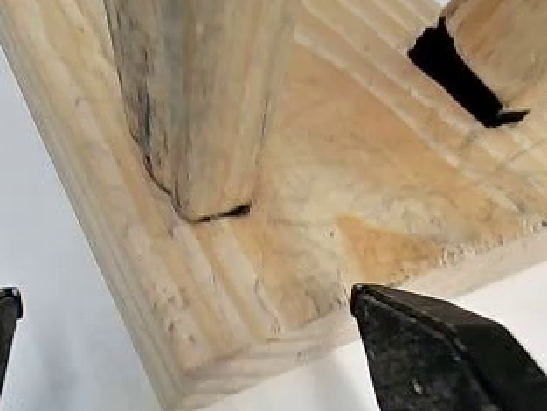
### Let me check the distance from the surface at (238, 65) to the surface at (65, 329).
About 3.1 in, straight-line.

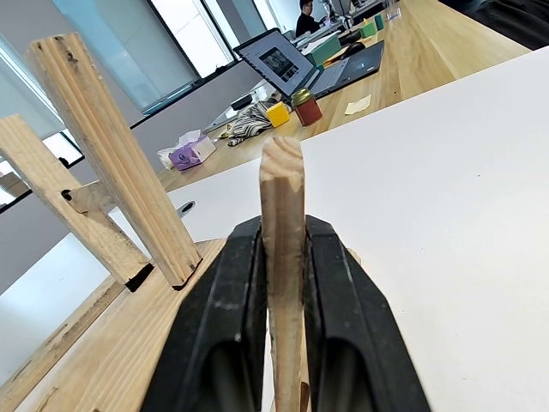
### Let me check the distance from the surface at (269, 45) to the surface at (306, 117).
About 19.5 in, straight-line.

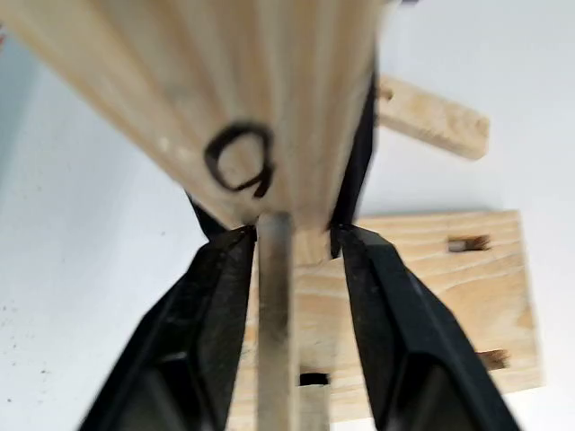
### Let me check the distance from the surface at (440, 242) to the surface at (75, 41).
About 8.6 in, straight-line.

